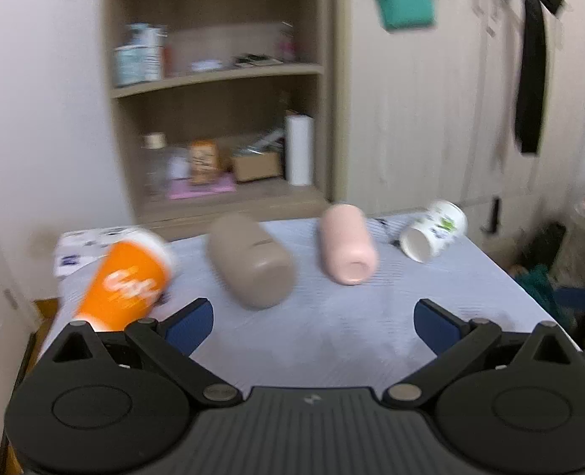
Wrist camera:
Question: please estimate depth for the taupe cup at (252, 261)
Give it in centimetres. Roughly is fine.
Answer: 31 cm

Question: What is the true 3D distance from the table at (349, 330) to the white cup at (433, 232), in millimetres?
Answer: 178 mm

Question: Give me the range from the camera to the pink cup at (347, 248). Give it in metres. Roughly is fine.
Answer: 0.35 m

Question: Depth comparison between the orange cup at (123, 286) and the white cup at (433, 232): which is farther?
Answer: the white cup

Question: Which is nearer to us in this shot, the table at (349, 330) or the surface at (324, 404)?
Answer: the surface at (324, 404)

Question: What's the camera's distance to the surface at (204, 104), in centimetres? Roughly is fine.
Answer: 86 cm

